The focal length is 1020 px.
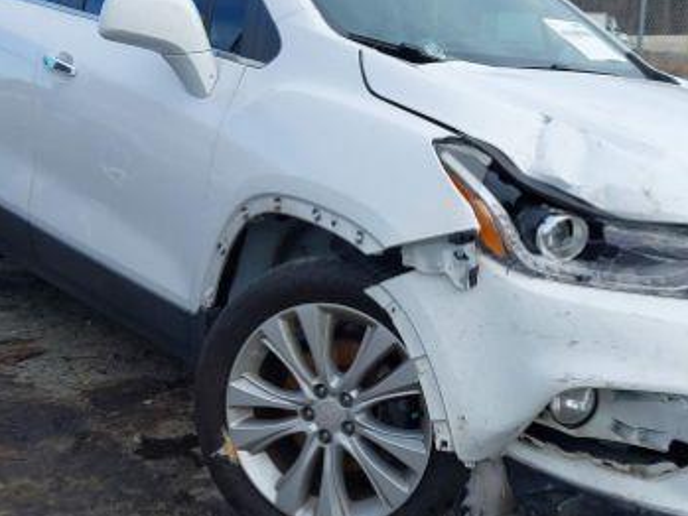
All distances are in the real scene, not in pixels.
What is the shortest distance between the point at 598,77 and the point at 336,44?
3.26 ft

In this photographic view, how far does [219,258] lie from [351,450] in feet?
2.29

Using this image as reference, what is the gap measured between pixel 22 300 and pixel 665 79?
319 centimetres

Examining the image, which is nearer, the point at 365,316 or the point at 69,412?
the point at 365,316

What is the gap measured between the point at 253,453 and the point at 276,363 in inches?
10.1

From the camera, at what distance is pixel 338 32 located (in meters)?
2.89

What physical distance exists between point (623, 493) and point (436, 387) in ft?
1.60

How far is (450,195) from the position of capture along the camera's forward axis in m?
2.33

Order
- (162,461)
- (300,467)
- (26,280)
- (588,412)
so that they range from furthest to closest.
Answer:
(26,280)
(162,461)
(300,467)
(588,412)

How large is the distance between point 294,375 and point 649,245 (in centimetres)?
100

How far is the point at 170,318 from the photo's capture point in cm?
324

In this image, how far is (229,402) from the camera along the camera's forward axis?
2.85 m

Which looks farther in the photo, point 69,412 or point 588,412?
point 69,412

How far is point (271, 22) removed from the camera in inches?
118

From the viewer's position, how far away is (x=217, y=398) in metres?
2.87

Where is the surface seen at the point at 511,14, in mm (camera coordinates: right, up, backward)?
(608, 885, -3642)

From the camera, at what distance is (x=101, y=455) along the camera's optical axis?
11.4ft

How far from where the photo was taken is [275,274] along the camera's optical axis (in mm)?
2734

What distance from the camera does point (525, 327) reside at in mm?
2249

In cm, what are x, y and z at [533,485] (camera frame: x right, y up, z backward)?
(44, -53, -237)

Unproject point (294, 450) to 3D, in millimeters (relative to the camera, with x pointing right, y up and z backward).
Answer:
(-134, -532, -2888)

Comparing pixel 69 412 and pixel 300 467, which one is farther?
pixel 69 412

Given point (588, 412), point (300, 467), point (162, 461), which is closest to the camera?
point (588, 412)
